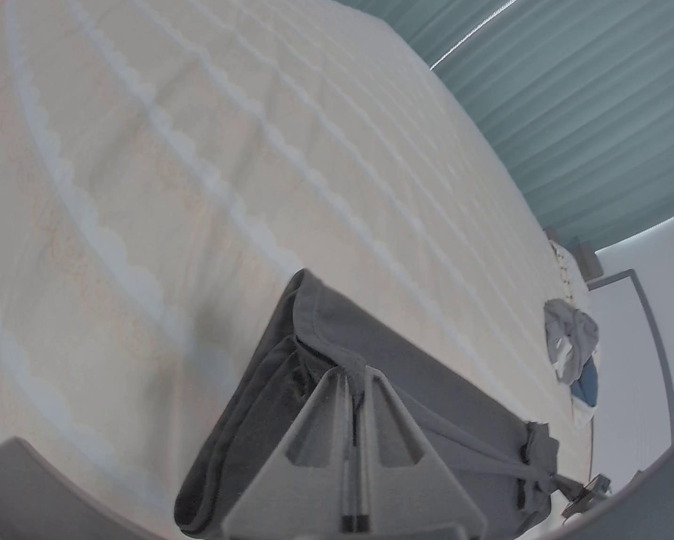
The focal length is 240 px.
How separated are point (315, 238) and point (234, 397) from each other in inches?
4.68

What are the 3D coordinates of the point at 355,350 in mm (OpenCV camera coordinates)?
(12, 55, 164)

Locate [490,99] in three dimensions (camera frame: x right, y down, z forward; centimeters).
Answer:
(85.8, -94.4, 101.2)

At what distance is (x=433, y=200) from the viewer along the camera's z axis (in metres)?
0.319

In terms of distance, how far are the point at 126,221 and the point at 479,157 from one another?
0.849 m

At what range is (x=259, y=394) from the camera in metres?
0.123

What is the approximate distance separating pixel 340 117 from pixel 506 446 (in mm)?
466

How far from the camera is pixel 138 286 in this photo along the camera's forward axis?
4.25 inches

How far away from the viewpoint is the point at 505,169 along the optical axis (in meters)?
0.961

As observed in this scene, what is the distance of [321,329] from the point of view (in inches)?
5.88

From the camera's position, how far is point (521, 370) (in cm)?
33.7

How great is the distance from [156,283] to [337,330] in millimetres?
111

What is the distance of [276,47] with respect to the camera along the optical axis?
23.4 cm

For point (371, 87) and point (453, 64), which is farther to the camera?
point (453, 64)

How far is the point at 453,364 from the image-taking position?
0.762 feet

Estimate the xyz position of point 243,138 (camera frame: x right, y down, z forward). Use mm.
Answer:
(-76, -103, 172)

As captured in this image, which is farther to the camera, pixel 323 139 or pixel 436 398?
pixel 323 139

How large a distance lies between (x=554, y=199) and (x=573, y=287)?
0.675 m

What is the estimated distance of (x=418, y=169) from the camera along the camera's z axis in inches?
12.88

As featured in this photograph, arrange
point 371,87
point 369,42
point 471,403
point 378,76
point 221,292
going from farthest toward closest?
point 369,42 → point 378,76 → point 371,87 → point 471,403 → point 221,292

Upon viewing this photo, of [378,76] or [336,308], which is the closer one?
[336,308]

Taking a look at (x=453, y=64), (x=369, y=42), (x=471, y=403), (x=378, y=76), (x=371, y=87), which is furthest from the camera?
(x=453, y=64)

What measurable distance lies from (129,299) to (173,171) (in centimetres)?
8.4
